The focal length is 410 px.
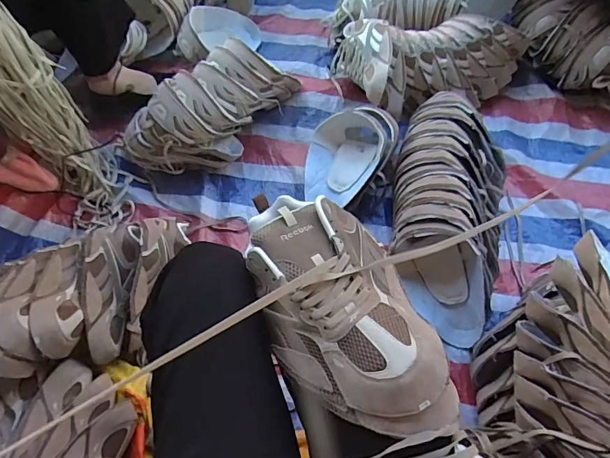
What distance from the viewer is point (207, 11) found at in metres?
1.19

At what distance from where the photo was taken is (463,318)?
0.84m

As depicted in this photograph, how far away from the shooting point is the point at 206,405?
37.4cm

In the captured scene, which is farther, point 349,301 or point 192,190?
point 192,190

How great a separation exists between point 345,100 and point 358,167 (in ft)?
0.81

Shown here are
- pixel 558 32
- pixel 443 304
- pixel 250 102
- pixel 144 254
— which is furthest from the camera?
pixel 558 32

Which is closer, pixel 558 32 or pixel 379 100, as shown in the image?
pixel 379 100

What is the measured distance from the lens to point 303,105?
112.0cm

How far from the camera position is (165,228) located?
0.79m

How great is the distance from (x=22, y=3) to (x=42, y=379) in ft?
2.36

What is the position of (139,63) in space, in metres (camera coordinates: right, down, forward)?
(-0.472, -0.474, 1.185)

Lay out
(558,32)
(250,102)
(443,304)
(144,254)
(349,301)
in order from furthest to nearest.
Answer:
1. (558,32)
2. (250,102)
3. (443,304)
4. (144,254)
5. (349,301)

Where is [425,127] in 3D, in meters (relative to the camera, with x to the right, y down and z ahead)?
(0.275, -0.232, 0.945)

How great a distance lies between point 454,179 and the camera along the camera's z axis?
2.686 ft

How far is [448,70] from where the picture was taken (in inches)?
40.68

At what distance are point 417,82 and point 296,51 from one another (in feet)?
1.35

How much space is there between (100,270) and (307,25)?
988mm

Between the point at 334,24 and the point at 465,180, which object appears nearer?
the point at 465,180

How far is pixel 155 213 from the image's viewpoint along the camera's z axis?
3.141ft

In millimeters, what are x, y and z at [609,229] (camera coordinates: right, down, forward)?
(707, 1, 961)

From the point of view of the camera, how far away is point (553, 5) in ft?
3.57

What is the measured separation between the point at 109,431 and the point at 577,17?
139.4 centimetres

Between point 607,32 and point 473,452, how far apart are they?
1.11m
